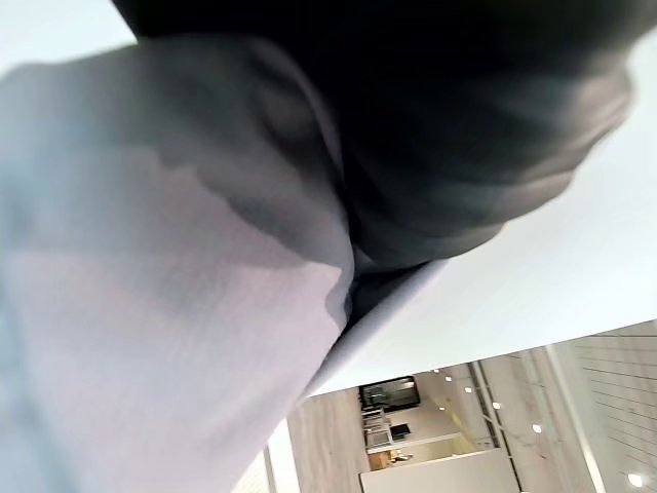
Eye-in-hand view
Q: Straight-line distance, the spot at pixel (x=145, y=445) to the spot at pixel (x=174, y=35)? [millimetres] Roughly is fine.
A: 86
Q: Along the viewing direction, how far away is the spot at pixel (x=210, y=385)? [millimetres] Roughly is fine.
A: 70
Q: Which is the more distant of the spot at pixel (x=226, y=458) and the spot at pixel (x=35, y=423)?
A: spot at pixel (x=226, y=458)
